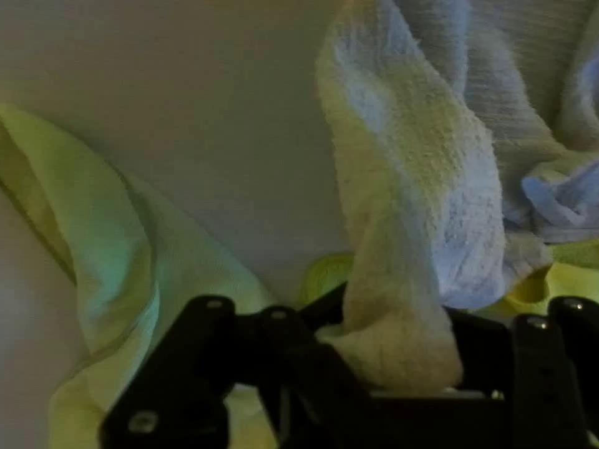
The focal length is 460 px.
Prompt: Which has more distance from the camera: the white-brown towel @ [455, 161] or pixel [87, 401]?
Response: Pixel [87, 401].

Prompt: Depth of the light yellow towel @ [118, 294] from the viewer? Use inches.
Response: Around 11.7 in.

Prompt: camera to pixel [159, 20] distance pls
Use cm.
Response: Around 23.9 cm.

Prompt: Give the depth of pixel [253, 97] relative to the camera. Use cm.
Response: Around 26.2 cm.

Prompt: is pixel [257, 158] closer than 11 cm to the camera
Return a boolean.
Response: False

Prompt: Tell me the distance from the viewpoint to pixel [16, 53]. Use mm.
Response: Around 242 mm.

